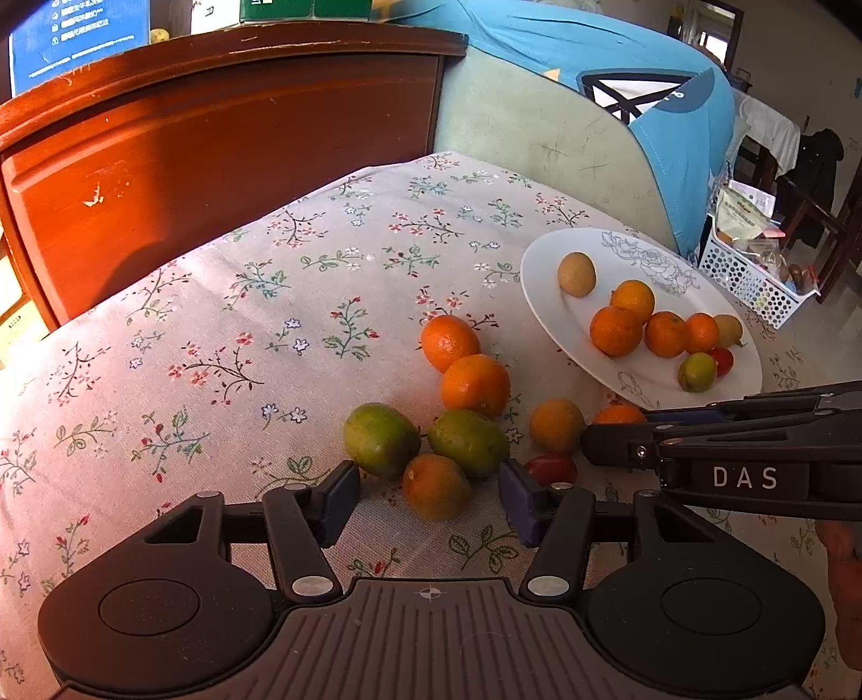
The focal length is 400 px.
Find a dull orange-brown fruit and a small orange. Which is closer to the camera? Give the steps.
Dull orange-brown fruit: pixel (557, 425), depth ~ 17.8 cm
Small orange: pixel (435, 484), depth ~ 14.8 cm
Comparison: 14.8 < 17.8
Answer: small orange
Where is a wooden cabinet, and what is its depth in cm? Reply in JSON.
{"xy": [214, 162], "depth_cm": 24.8}
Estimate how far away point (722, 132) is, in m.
0.251
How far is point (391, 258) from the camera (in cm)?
28.4
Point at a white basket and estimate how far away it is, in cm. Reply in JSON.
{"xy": [754, 279], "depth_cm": 89.3}
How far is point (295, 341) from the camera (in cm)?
21.8
